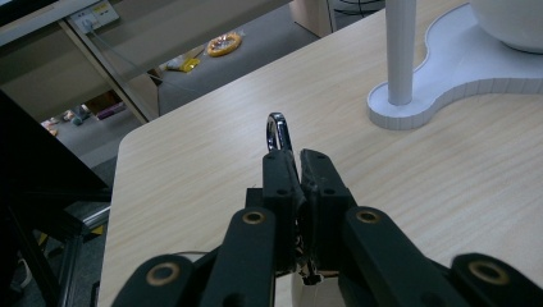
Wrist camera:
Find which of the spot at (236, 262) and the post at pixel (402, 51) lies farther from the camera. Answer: The post at pixel (402, 51).
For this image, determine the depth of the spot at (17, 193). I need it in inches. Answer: 41.7 inches.
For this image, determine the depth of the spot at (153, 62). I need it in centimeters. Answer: 144.7 centimeters.
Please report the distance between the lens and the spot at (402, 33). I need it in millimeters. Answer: 207 millimeters.
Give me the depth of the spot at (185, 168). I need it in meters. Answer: 0.312 meters.
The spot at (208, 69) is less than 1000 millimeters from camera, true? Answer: No.
